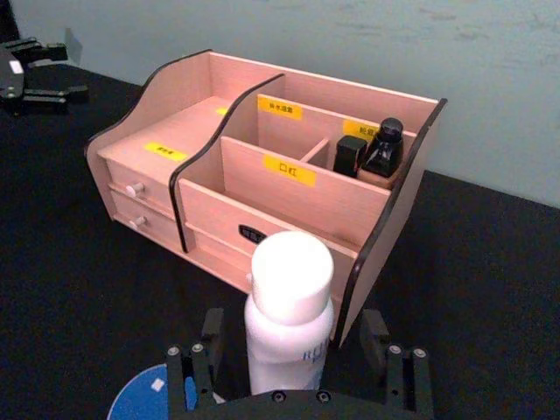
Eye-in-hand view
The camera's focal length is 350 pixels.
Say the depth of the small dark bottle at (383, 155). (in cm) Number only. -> 25.8
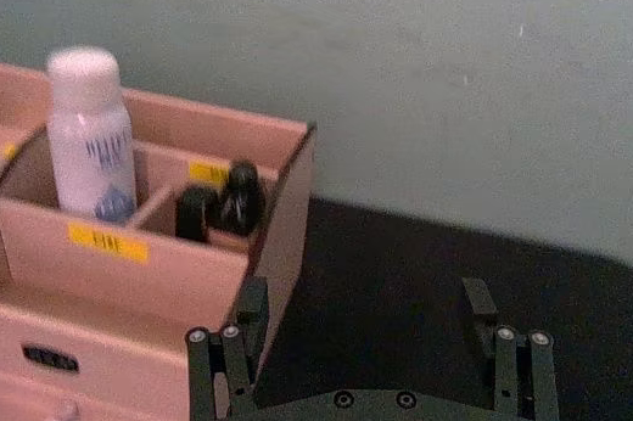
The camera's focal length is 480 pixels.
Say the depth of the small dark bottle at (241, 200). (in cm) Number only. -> 27.3
